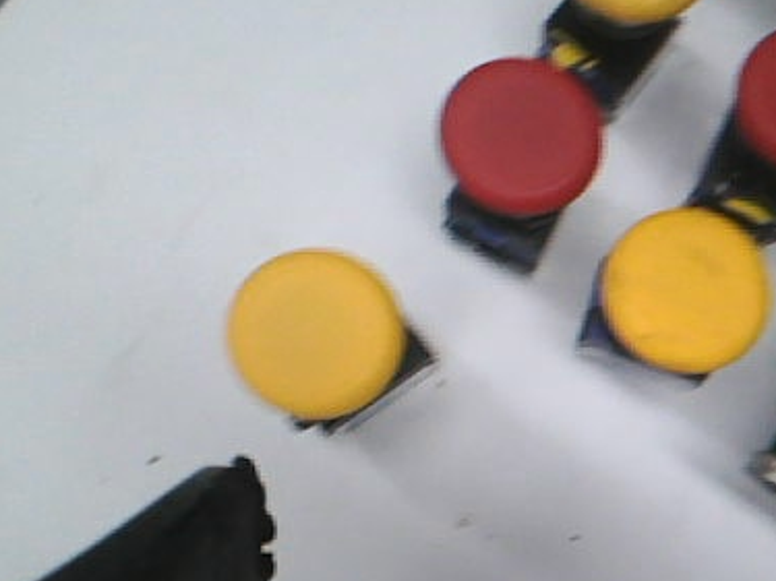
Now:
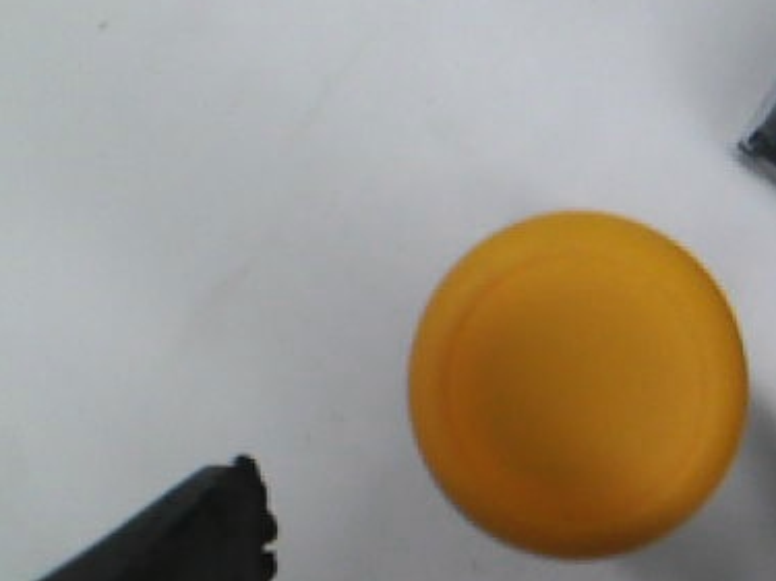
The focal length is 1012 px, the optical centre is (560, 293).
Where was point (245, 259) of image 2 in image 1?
[138, 335]
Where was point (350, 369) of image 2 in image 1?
[213, 397]
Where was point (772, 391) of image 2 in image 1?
[488, 378]
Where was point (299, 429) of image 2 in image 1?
[181, 440]
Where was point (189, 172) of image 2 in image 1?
[98, 284]
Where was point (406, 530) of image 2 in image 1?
hidden
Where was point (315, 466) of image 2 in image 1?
[194, 463]
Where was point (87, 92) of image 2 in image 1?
[28, 241]
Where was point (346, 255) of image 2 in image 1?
[205, 324]
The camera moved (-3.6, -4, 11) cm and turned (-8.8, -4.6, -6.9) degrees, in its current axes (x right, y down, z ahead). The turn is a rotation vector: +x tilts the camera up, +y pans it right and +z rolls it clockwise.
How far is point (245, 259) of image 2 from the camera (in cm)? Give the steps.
In image 1: (138, 335)
Lens distortion: small
With the camera's turn undone = (138, 335) rotated by (8.8, 4.6, 6.9) degrees = (234, 135)
Shift in y = 135 - 259 = -124 px
Pixels from centre = 135 - 293 = -158 px
Depth = (focal length * move down - pixels from centre * move ahead) / shift = (1012 * (-4) - (-158) * 11) / (-124) = (-4048 - (-1738)) / (-124) = -2310 / (-124) = 18.6 cm
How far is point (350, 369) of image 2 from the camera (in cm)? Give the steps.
In image 1: (213, 397)
Lens distortion: small
With the camera's turn undone = (213, 397) rotated by (8.8, 4.6, 6.9) degrees = (301, 204)
Shift in y = 204 - 369 = -165 px
Pixels from centre = 204 - 293 = -89 px
Depth = (focal length * move down - pixels from centre * move ahead) / shift = (1012 * (-4) - (-89) * 11) / (-165) = (-4048 - (-979)) / (-165) = -3069 / (-165) = 18.6 cm
